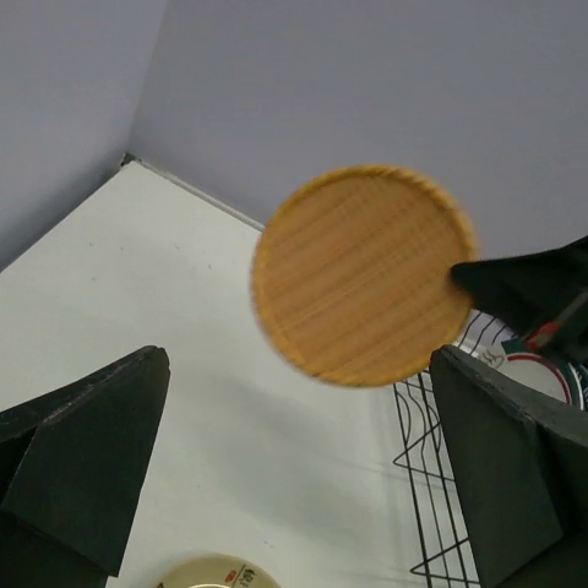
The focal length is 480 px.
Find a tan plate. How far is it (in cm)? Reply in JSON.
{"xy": [354, 293], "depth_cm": 36.5}
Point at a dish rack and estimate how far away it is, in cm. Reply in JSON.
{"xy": [446, 564], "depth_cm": 52.5}
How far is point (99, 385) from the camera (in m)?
0.108
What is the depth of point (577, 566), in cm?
7.1
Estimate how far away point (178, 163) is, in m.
0.759
